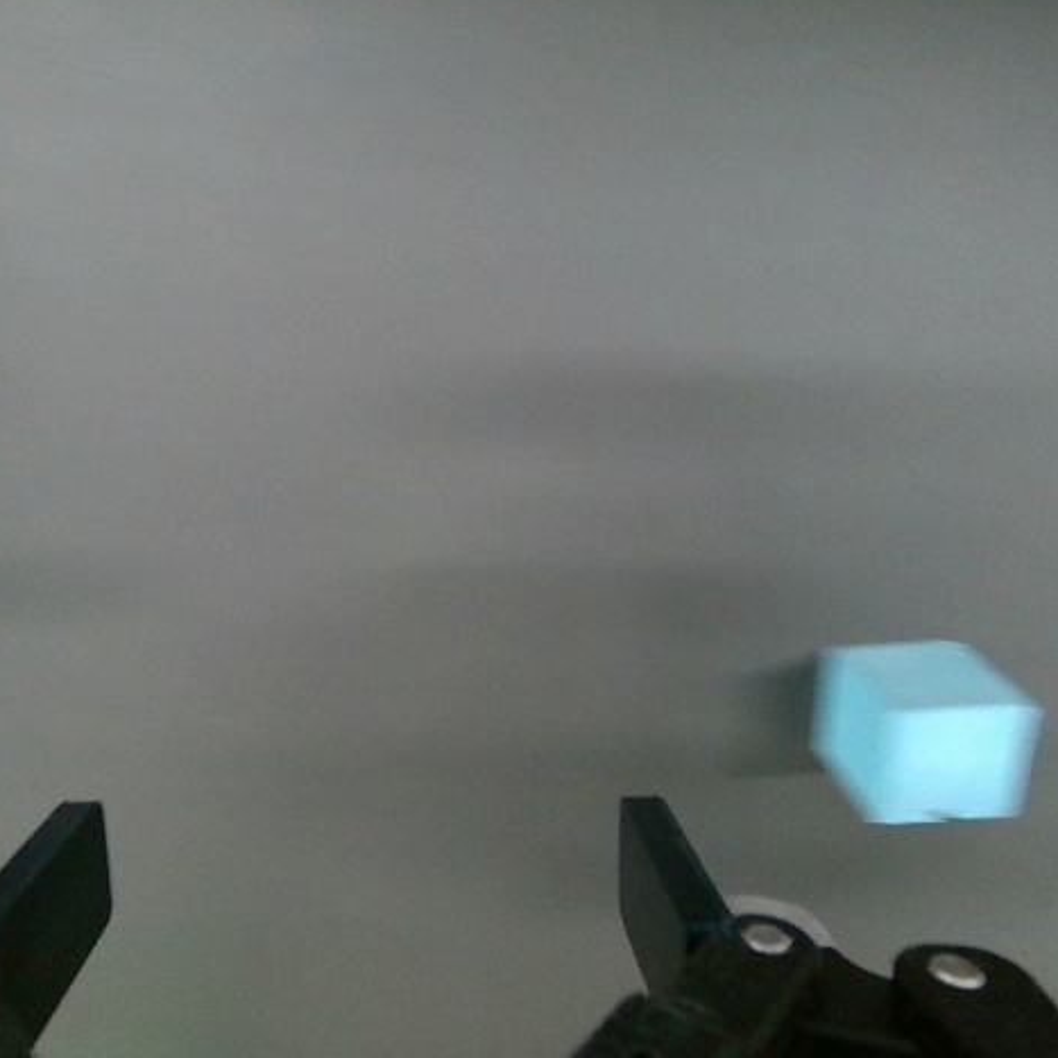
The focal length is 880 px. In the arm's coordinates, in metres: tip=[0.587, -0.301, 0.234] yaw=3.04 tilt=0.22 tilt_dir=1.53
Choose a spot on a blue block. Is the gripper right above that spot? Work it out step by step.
Blue block: at (925, 730)
Going straight down, the gripper lands at: (389, 497)
Gap right in the picture ~ 0.226 m
Gap up in the picture ~ -0.092 m
Picture right, in the arm's axes = (cos(yaw), sin(yaw)) = (cos(3.04), sin(3.04)) = (-0.995, 0.101)
Picture up, in the arm's axes = (-sin(yaw), cos(yaw)) = (-0.101, -0.995)
Move = gap right * picture right + gap up * picture up = 0.226 * (-0.995, 0.101) + (-0.092) * (-0.101, -0.995) = (-0.216, 0.114) m
New position = tip + move = (0.587, -0.301) + (-0.216, 0.114) = (0.371, -0.187) m
Distance to move = sqrt((-0.216)**2 + 0.114**2) = 0.244 m
Lined up (within 0.02 m)? 0.244 >= 0.02, so no
